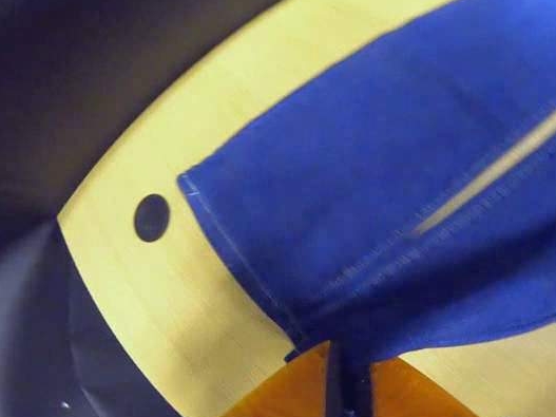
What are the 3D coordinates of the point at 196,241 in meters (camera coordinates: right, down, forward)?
(-0.085, 0.038, 0.343)

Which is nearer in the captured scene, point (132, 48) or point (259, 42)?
point (132, 48)

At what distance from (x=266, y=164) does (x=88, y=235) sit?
0.269 meters

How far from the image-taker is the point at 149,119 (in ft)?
1.316

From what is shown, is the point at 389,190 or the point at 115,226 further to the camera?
the point at 115,226

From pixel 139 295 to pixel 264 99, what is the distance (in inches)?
11.19

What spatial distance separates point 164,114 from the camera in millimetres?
396

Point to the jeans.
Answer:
(480, 156)

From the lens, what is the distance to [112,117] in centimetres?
34.8

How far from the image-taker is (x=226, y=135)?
1.181 feet

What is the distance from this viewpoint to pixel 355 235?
27.7 centimetres

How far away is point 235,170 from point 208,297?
14.7 cm

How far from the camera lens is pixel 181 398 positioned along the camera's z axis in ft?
1.034

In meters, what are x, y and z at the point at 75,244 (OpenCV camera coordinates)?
(-0.283, 0.057, 0.405)

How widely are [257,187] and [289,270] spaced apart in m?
0.096

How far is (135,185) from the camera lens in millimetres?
387

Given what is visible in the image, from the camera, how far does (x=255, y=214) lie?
1.062ft

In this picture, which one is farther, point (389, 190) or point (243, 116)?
point (243, 116)

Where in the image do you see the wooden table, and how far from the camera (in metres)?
(184, 315), 0.331 metres
